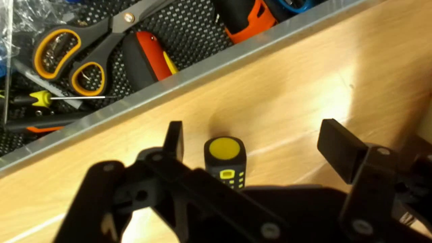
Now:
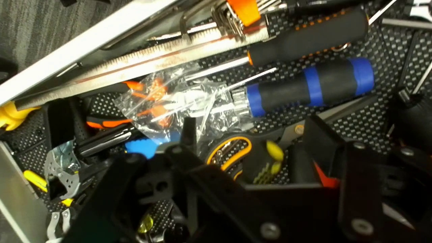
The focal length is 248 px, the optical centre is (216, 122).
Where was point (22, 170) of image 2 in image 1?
out of view
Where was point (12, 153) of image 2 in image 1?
out of view
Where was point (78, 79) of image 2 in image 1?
out of view
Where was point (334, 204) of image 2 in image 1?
on the gripper
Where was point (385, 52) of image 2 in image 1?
out of view
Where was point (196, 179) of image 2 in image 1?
on the gripper
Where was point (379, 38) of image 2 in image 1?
out of view
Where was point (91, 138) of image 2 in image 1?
out of view
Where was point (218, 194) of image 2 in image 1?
on the gripper
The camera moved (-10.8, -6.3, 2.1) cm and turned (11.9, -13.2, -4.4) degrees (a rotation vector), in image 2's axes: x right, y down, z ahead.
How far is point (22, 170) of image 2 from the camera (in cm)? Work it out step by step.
In image 1: out of view, so can't triangulate
Depth by eye: about 42.6 cm
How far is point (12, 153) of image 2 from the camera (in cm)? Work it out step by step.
In image 1: out of view, so can't triangulate
Depth by eye: about 42.0 cm
